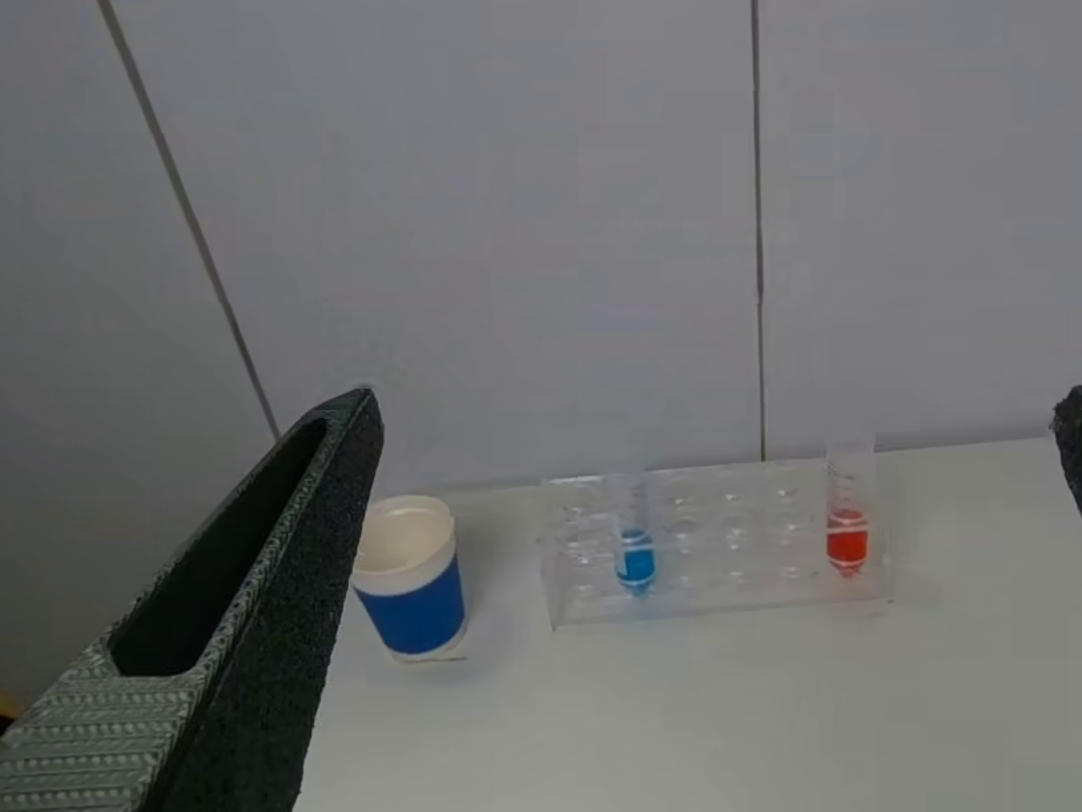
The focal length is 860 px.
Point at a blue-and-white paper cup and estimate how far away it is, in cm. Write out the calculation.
Position in the image: (405, 579)
Opposite edges: (395, 498), (416, 659)
Size in pixels = sqrt((416 - 395)^2 + (659 - 498)^2) = 162 px
Physical size: about 10.9 cm
Distance = focal length * physical size / size in pixels = 860 * 10.9 / 162 = 57.9 cm
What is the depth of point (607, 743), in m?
0.513
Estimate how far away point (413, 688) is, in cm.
56.2
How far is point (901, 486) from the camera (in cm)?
68.3
